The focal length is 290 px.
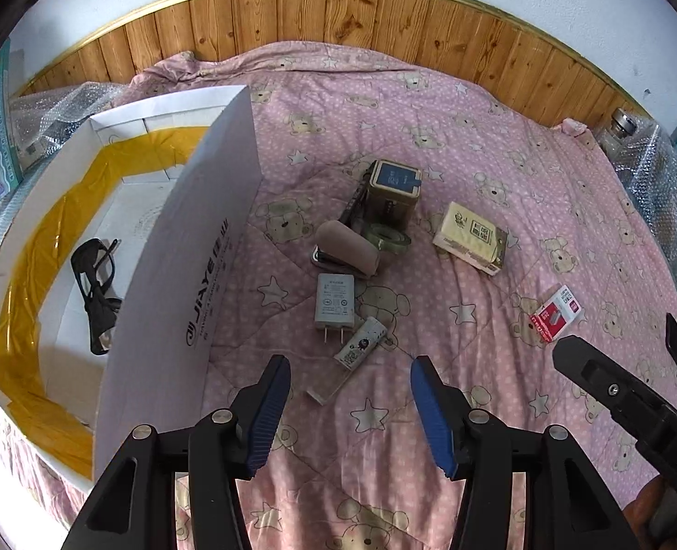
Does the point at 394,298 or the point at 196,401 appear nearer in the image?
the point at 196,401

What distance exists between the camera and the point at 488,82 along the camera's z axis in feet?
1.44

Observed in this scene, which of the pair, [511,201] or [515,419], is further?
[511,201]

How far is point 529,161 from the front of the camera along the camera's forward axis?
1.256 ft

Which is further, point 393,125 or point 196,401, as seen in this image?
point 393,125

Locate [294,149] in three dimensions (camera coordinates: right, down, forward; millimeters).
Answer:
(-57, -160, 335)

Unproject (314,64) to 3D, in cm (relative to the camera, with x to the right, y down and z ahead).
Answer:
(-5.0, -39.9, 43.1)

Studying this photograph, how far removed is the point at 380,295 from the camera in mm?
246

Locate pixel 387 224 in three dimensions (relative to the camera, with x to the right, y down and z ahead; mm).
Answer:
(49, -51, 281)

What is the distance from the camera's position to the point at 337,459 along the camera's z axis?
0.585 feet

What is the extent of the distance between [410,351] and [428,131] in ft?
1.10

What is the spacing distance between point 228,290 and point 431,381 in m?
0.20

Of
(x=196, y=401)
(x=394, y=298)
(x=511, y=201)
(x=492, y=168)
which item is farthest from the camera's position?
(x=492, y=168)

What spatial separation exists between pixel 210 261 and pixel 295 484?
0.17 meters

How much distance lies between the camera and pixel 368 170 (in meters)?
0.32

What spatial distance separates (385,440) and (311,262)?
165 millimetres

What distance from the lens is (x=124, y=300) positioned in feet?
0.34

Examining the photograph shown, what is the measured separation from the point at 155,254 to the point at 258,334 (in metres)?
0.12

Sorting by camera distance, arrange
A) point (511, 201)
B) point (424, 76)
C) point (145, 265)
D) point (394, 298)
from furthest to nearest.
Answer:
point (424, 76)
point (511, 201)
point (394, 298)
point (145, 265)

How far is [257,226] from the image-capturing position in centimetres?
27.4

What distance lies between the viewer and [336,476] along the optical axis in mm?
171

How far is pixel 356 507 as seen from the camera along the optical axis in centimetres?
15.9
